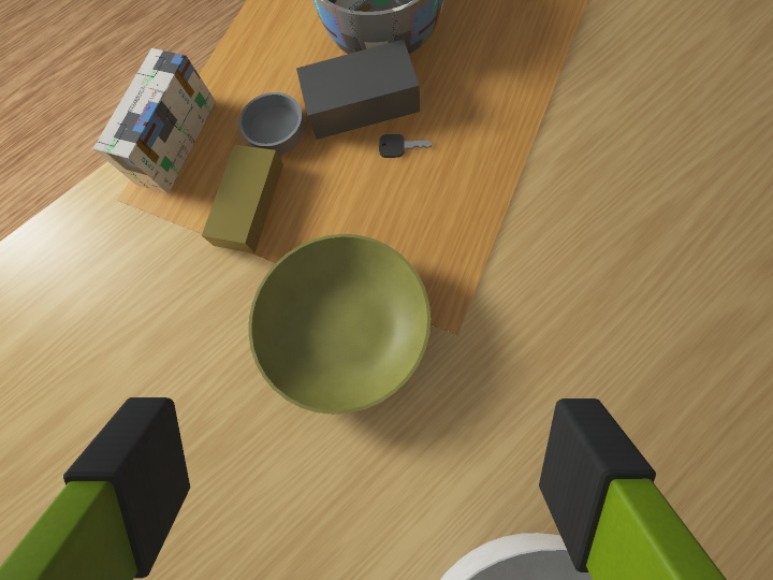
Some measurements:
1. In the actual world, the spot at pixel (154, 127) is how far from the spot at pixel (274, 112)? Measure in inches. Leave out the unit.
4.9
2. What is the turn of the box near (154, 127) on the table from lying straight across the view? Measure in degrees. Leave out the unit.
72
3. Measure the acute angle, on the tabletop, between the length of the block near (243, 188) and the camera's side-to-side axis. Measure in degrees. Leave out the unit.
78
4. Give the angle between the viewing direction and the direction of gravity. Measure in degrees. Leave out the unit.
18
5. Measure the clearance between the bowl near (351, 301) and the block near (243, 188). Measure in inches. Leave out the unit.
1.7
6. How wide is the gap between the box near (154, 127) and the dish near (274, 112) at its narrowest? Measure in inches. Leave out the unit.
2.0
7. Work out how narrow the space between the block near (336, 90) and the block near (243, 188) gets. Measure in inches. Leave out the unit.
1.8
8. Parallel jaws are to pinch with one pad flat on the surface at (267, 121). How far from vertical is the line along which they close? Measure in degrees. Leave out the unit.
0
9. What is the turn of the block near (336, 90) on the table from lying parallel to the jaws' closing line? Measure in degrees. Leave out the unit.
14
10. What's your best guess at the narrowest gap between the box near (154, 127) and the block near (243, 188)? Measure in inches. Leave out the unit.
2.5
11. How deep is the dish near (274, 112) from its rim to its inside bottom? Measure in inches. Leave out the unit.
0.7
